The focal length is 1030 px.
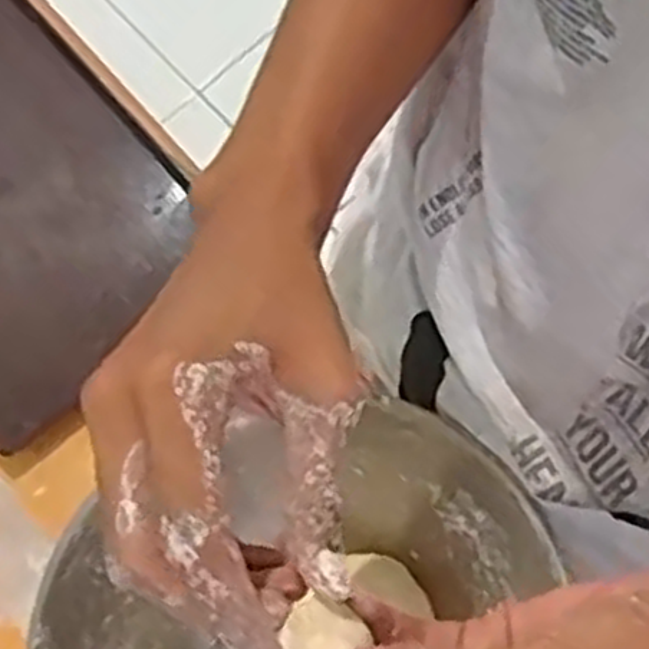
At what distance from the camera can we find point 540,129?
14.99 inches

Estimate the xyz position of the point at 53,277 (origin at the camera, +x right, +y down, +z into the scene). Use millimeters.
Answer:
(-210, -34, 841)

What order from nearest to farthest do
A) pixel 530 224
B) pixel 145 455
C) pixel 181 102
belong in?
pixel 145 455 → pixel 530 224 → pixel 181 102

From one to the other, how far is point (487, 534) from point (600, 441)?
6.09 inches

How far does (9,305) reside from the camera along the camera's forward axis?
82.9 cm

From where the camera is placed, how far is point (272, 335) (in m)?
0.341

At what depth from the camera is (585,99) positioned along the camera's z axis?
0.352m

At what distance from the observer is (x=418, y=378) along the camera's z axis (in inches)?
20.66

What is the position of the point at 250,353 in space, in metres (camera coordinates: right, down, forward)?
(-0.022, 0.010, 0.324)

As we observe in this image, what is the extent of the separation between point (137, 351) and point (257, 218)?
0.064 meters

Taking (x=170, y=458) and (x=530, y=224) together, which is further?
(x=530, y=224)

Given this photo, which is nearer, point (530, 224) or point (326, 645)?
point (326, 645)

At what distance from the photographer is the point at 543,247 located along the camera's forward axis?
0.393 meters

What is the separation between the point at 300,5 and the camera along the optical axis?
1.342 ft

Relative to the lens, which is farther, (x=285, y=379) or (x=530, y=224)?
(x=530, y=224)

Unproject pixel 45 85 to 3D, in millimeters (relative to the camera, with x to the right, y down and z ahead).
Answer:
(-226, -192, 896)

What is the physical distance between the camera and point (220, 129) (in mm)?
1650

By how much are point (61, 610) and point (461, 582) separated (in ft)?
0.710

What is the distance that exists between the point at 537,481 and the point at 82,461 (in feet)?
1.469

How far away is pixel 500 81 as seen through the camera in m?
0.402

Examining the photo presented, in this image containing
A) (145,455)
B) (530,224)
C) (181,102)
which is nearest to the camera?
(145,455)

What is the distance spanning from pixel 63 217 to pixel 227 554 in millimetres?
609

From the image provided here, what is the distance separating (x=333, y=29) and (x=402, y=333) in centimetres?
17.5
